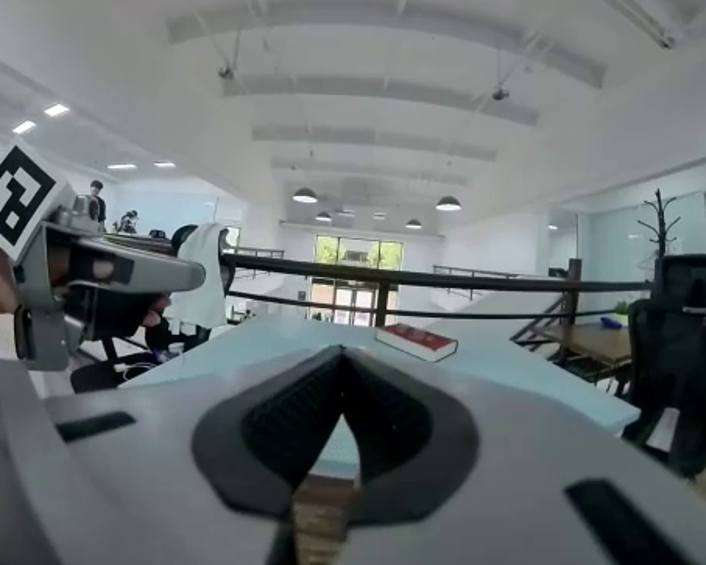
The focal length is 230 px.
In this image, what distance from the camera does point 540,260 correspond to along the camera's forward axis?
392.5 centimetres

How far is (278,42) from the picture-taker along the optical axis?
1919 millimetres

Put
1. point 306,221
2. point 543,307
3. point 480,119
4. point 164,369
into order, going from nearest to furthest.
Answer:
1. point 164,369
2. point 543,307
3. point 480,119
4. point 306,221

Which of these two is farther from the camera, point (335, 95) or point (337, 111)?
point (337, 111)

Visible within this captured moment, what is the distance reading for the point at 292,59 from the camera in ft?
7.491

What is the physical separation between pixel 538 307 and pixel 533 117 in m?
3.257

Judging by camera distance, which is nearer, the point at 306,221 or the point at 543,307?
the point at 543,307

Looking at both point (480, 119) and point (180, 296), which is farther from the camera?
point (480, 119)

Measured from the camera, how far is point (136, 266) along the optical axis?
0.135 metres

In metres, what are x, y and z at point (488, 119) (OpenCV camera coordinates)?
(2.436, -2.764, 3.161)

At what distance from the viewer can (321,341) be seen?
909 millimetres

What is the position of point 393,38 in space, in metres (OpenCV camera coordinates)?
(0.503, -2.836, 1.842)

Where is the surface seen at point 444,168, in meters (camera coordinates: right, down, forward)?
(2.258, -2.680, 5.029)

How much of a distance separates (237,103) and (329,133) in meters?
1.907

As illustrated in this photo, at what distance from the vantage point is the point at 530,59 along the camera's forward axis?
1621 mm

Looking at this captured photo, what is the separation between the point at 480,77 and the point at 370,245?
4.705 metres

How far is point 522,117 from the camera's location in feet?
9.568

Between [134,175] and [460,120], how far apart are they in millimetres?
7284

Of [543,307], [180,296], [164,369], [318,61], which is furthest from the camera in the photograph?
[543,307]

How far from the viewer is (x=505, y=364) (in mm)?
759

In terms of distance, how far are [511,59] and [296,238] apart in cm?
585.0

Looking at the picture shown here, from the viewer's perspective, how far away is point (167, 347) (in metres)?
0.969

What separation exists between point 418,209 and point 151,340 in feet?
21.772
